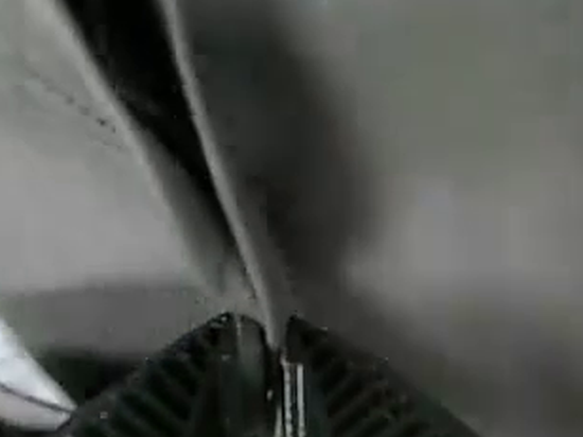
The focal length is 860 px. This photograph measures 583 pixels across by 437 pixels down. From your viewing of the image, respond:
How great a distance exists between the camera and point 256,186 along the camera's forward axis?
15.6cm

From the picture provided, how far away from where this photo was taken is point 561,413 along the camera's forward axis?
0.538 feet

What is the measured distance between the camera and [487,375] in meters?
0.162

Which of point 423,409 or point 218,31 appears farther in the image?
point 218,31

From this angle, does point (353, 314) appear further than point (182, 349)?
Yes

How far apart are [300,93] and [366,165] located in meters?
0.017

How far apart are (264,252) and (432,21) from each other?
0.159 ft

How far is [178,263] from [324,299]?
0.029 metres

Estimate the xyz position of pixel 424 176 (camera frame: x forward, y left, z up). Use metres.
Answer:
(0.150, -0.023, 0.007)

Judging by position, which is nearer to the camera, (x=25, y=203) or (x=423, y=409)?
(x=423, y=409)

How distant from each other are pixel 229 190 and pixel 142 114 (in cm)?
1.9

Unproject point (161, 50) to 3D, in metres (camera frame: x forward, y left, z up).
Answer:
(0.139, 0.021, 0.027)

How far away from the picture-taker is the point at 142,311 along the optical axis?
0.159m

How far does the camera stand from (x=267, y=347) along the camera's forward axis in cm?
12.6

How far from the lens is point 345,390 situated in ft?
0.352

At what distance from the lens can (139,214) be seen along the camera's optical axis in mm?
150

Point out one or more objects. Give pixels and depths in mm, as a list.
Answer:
- olive shirt (519,209): 148 mm

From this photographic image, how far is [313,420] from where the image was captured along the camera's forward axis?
0.343 feet
